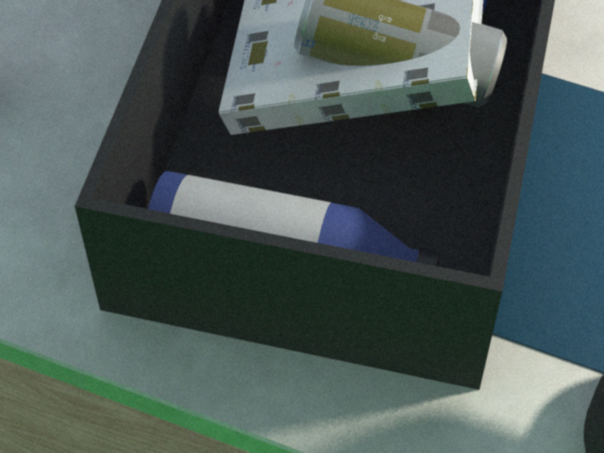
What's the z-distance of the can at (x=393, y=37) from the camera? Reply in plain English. Measured from the camera, the can at (x=393, y=37) is 0.844 m away.
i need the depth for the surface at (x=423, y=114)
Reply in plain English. The z-distance from the camera to the surface at (x=423, y=114) is 0.979 m.
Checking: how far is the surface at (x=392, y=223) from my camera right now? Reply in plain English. The surface at (x=392, y=223) appears at a camera distance of 0.921 m.
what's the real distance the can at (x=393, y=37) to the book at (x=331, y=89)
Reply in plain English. The can at (x=393, y=37) and the book at (x=331, y=89) sit about 0.053 m from each other.
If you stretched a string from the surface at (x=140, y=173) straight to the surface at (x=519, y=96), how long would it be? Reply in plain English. The Euclidean distance from the surface at (x=140, y=173) to the surface at (x=519, y=96) measures 0.300 m.
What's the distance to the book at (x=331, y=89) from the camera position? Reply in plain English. In camera coordinates, the book at (x=331, y=89) has a depth of 0.854 m.
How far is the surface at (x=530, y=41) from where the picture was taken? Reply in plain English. The distance between the lens and the surface at (x=530, y=41) is 1.022 m.
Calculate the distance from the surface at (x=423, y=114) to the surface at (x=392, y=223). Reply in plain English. Measured point to point, the surface at (x=423, y=114) and the surface at (x=392, y=223) are 0.104 m apart.
